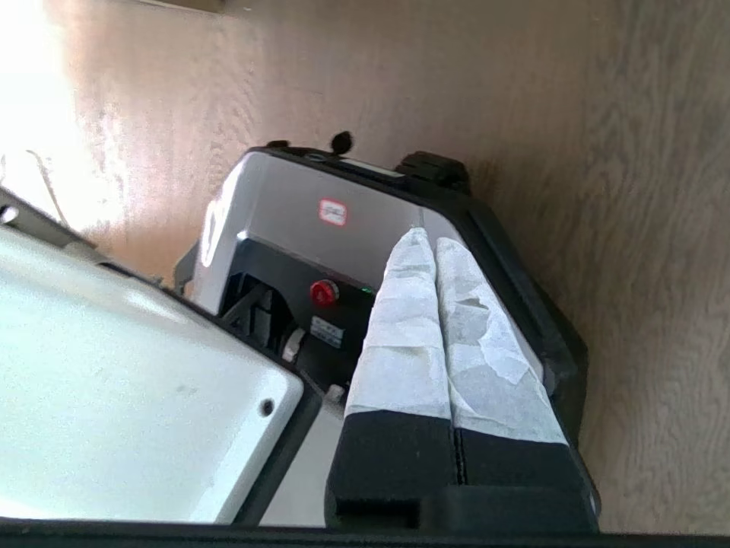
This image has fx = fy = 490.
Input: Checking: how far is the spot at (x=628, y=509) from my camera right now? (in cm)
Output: about 64.6 centimeters
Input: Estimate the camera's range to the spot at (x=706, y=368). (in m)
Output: about 0.548 meters
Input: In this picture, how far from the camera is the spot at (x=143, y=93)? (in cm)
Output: about 106.8 centimeters
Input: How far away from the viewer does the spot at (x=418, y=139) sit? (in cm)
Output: about 69.9 centimeters
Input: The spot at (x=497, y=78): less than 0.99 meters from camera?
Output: yes
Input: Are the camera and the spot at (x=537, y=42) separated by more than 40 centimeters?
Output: yes
